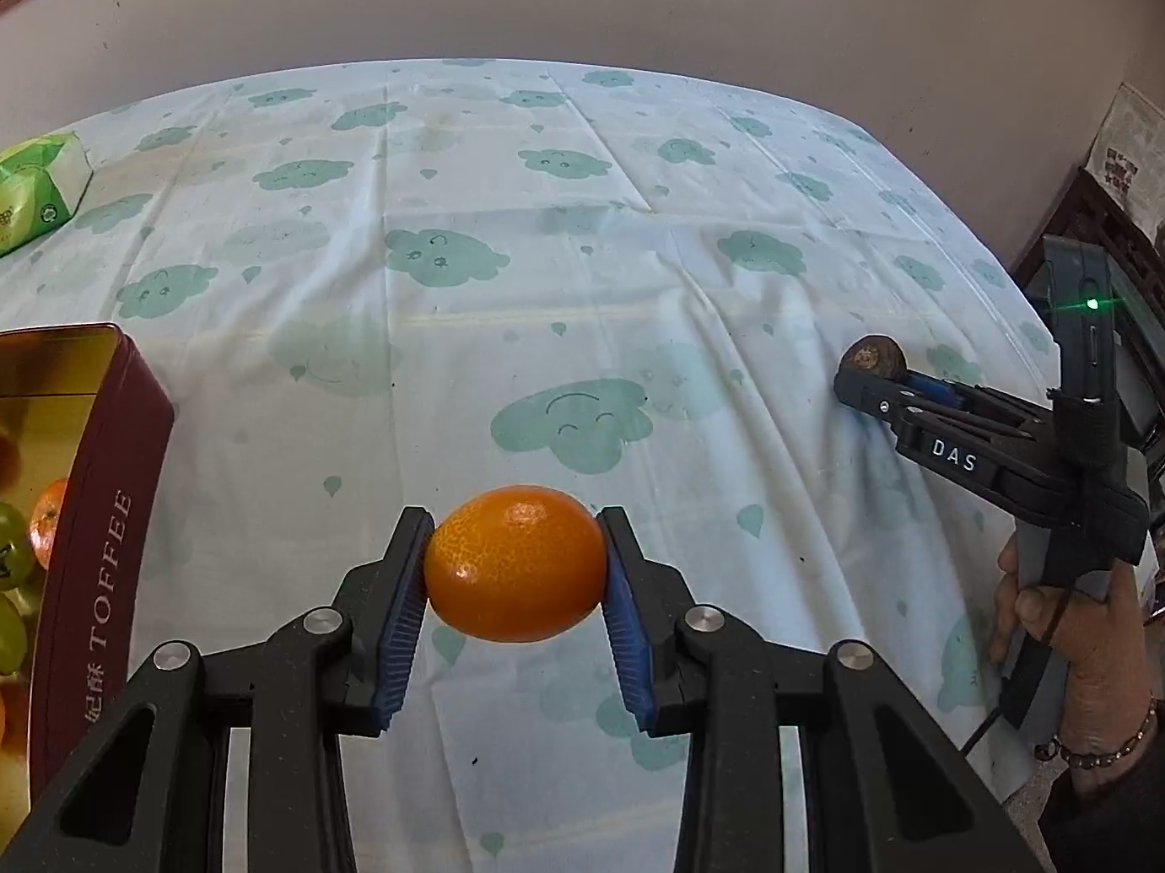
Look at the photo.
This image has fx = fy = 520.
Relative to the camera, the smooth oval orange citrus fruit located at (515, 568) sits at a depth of 0.092 meters.
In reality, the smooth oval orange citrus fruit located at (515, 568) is 0.035 meters wide.
